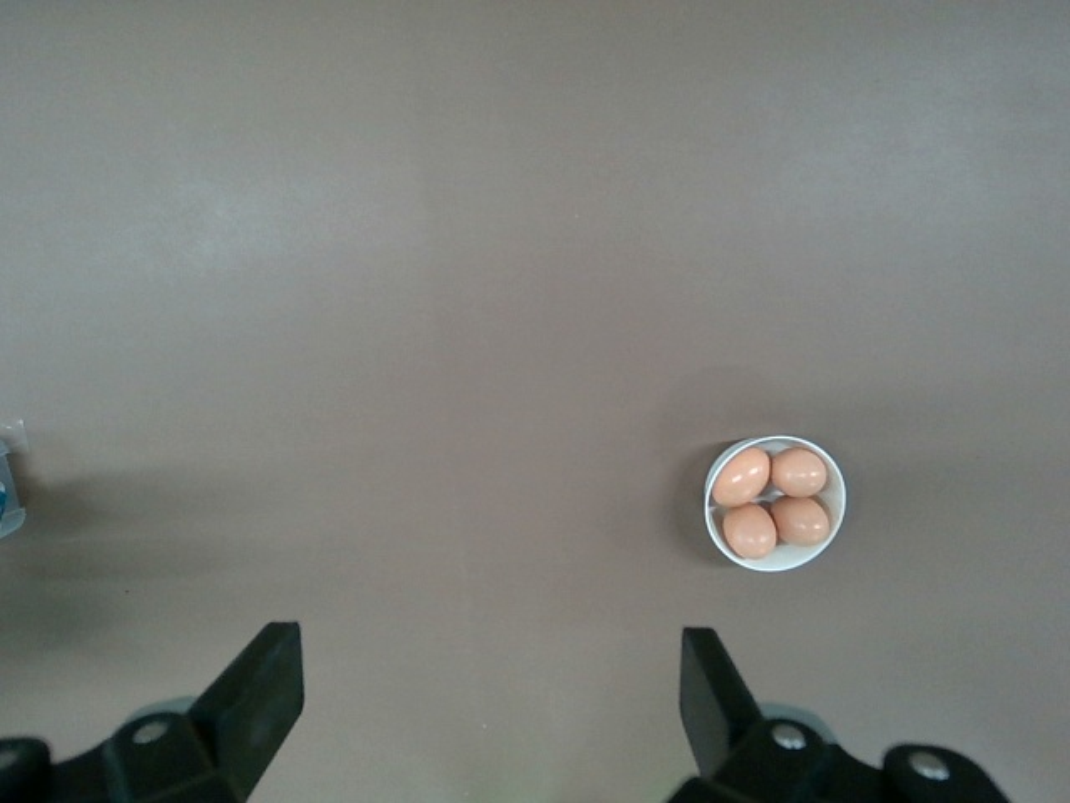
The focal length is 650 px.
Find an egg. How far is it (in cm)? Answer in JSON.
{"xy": [741, 480], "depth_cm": 54.2}
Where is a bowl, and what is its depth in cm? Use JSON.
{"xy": [786, 556], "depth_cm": 54.9}
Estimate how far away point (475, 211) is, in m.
0.540
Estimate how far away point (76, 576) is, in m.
0.595
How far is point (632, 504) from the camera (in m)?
0.584
